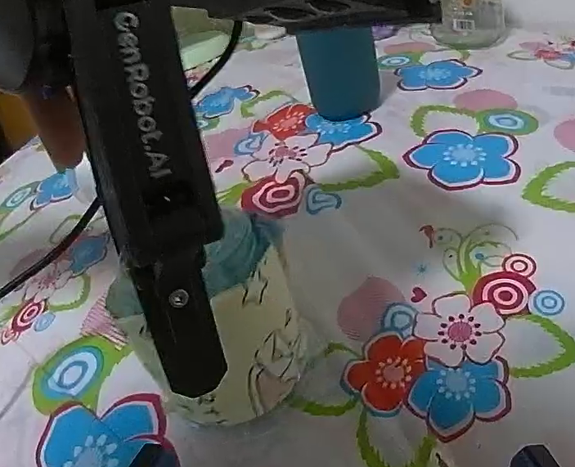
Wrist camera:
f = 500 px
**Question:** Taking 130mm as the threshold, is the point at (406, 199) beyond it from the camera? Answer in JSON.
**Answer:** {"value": true}

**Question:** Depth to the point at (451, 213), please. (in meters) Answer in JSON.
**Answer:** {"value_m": 0.277}

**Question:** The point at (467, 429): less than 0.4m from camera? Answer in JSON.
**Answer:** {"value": true}

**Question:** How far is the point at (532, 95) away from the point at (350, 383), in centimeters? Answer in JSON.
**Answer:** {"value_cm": 32.5}

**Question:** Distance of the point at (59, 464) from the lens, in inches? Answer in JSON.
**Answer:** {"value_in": 7.9}

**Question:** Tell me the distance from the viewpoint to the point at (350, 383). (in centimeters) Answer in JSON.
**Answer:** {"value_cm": 20.0}

